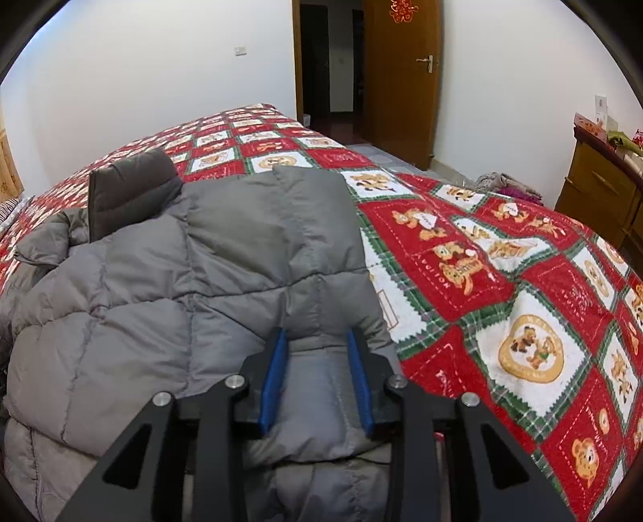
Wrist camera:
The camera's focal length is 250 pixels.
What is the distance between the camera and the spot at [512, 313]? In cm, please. 12.5 centimeters.
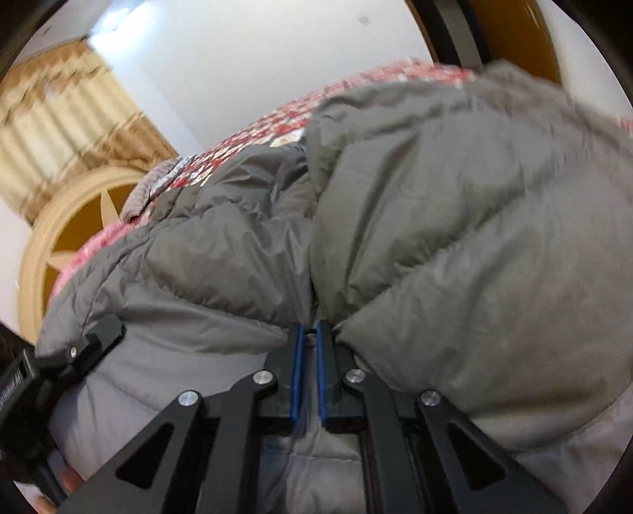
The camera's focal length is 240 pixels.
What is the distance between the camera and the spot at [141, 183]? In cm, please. 121.0 centimeters.
